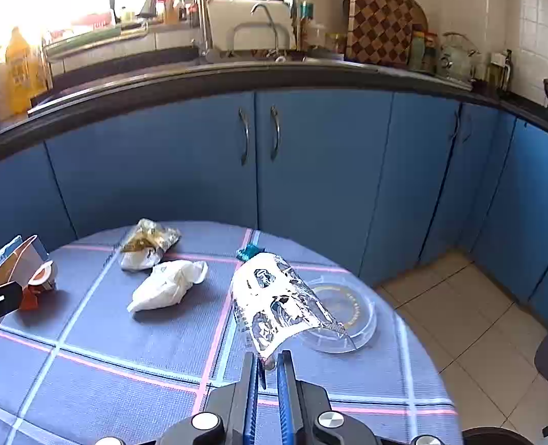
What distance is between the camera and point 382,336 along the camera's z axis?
0.265m

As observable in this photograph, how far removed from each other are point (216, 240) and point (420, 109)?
2.350ft

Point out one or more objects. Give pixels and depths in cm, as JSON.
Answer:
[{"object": "black-and-white printed wrapper", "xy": [277, 307], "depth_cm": 12.8}]

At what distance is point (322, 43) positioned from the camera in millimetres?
1036

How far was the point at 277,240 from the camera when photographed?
0.385 metres

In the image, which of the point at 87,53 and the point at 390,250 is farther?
the point at 390,250

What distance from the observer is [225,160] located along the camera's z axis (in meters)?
0.585

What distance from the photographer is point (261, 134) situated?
0.594m

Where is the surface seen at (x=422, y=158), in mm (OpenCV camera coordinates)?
(458, -214, 888)

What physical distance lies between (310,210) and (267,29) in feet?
2.130

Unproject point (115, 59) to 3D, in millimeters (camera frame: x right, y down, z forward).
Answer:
(-478, -534, 797)

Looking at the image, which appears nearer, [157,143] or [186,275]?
[186,275]

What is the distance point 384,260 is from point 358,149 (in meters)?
0.493

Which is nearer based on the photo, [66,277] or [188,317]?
[188,317]

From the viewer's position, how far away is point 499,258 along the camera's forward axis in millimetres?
1155

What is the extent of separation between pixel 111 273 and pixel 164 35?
0.861 meters

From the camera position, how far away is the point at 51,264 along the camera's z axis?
0.292 metres

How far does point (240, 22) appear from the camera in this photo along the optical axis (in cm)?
85.5
